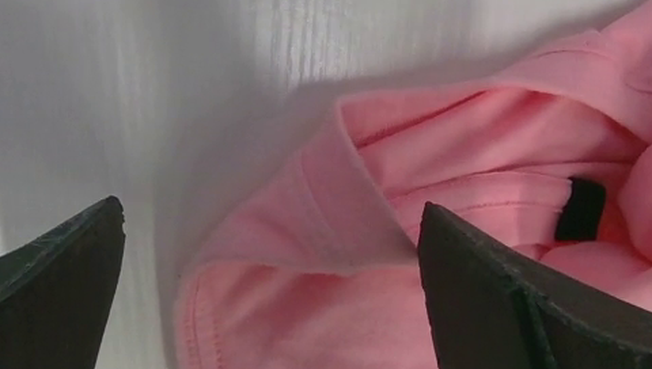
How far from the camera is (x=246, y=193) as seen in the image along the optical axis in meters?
0.165

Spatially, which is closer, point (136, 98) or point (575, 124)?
point (136, 98)

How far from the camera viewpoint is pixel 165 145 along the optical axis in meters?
0.152

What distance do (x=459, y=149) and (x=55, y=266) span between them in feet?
0.386

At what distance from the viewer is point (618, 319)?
8.3 centimetres

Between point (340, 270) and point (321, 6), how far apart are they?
6.9cm

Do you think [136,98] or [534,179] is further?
[534,179]

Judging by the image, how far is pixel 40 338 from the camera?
9.3 centimetres

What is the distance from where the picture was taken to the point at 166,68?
0.474 feet

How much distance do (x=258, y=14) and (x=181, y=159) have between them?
4.4 cm

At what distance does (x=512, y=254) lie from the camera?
0.114 metres

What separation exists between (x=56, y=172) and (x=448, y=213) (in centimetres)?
9.7

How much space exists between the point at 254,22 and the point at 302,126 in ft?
0.105

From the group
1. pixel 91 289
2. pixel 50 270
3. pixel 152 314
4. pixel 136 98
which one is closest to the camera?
pixel 50 270

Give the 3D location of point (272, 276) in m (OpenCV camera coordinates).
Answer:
(-0.015, 0.025, 0.160)

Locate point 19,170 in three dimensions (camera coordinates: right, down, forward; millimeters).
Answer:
(-77, -3, 141)

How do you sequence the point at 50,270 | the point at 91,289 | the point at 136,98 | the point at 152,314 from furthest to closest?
the point at 152,314 > the point at 136,98 > the point at 91,289 > the point at 50,270

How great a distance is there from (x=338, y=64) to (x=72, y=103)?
7.1cm

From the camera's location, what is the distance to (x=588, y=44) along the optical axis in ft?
0.597

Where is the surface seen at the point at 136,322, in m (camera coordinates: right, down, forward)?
(-0.055, 0.040, 0.168)

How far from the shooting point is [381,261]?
0.503ft

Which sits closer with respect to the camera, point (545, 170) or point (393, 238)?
point (393, 238)

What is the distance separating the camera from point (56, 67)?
135 millimetres
